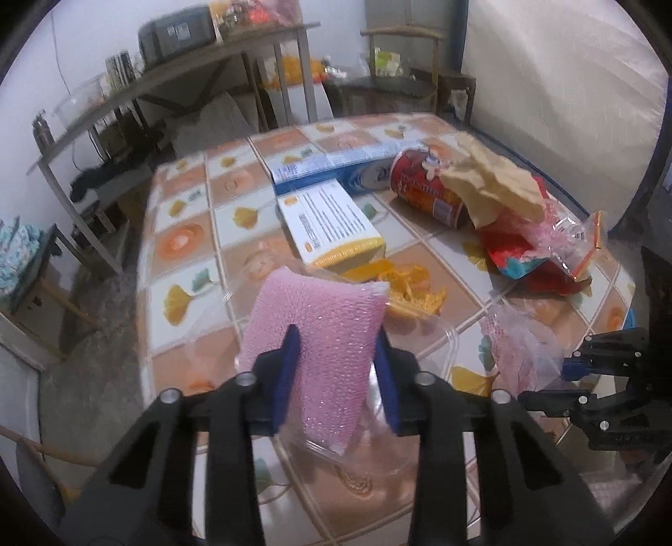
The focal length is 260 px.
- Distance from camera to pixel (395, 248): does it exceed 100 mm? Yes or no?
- Yes
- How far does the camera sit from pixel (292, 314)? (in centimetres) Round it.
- 13 cm
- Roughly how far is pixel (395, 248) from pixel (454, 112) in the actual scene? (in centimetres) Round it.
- 203 cm
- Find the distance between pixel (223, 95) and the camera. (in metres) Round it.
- 1.06 m
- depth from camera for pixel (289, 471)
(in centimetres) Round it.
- 13 cm
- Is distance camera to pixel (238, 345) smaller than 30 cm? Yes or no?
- Yes
